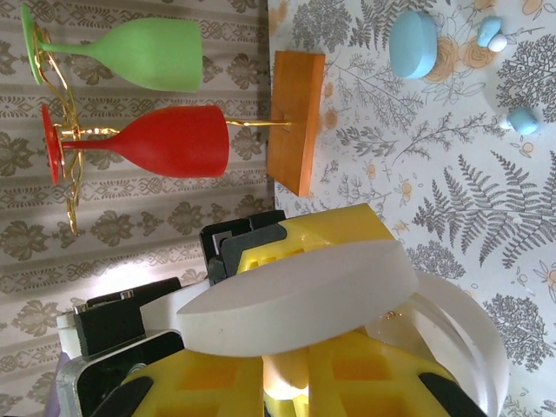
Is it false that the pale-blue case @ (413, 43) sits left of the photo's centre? Yes.
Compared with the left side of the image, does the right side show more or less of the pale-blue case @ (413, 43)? More.
